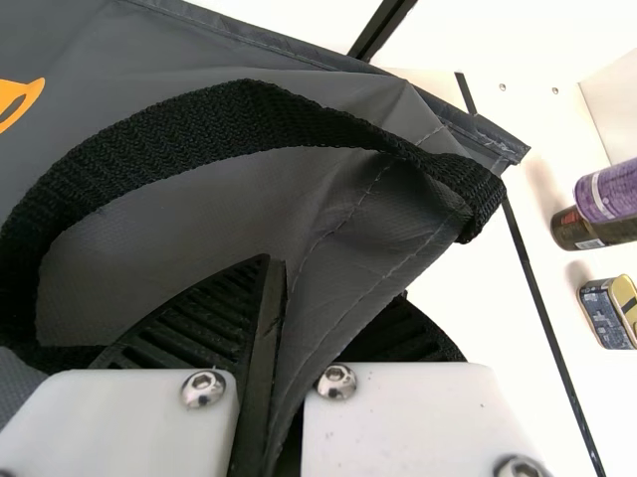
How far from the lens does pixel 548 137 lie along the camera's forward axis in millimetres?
623

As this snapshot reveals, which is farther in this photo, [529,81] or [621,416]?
[529,81]

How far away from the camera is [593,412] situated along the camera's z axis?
497mm

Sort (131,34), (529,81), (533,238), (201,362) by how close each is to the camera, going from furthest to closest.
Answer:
(529,81), (533,238), (131,34), (201,362)

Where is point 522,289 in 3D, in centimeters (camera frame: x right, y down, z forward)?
(26.6, 7.5, 50.5)

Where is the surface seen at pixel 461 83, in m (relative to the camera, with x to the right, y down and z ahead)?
(0.210, -0.218, 0.567)

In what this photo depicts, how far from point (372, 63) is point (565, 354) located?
0.456 metres

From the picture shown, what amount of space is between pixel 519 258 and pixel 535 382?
0.156 meters

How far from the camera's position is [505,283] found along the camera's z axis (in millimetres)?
495

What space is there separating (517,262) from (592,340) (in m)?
0.161

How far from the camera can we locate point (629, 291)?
518 mm

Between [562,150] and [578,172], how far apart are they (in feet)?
0.147

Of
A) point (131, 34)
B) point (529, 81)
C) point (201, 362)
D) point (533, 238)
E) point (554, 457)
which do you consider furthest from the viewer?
point (529, 81)

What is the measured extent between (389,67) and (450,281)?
29.0cm

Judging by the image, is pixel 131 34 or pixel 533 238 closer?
pixel 131 34

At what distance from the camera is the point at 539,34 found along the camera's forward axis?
533mm

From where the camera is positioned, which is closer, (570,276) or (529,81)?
(570,276)

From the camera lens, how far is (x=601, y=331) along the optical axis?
528 mm

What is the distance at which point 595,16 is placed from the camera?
0.527 meters

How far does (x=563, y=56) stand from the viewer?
60.8 centimetres

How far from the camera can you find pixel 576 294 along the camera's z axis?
0.547 m

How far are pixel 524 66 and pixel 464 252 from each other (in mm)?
345

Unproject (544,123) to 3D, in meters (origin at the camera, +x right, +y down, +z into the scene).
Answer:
(0.370, -0.178, 0.629)
